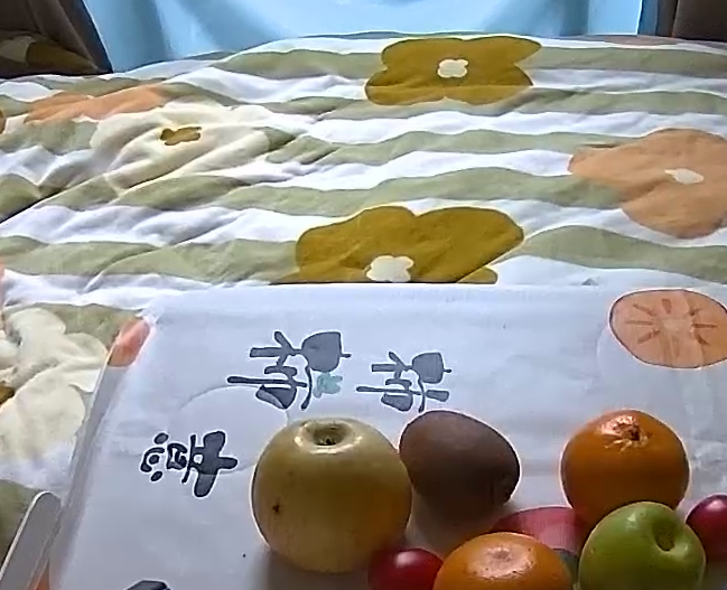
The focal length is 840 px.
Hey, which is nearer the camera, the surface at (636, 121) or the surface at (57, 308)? surface at (57, 308)
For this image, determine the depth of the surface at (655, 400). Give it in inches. 17.5
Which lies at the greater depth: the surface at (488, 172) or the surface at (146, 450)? surface at (488, 172)
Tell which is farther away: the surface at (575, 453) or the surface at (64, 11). surface at (64, 11)
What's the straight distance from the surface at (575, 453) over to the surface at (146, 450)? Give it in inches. 9.2
